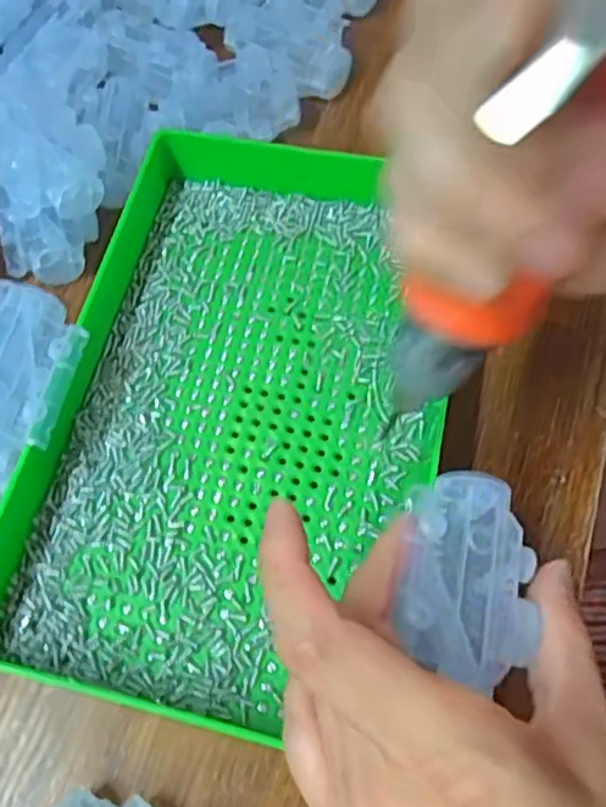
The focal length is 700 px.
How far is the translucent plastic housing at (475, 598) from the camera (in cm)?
21.0
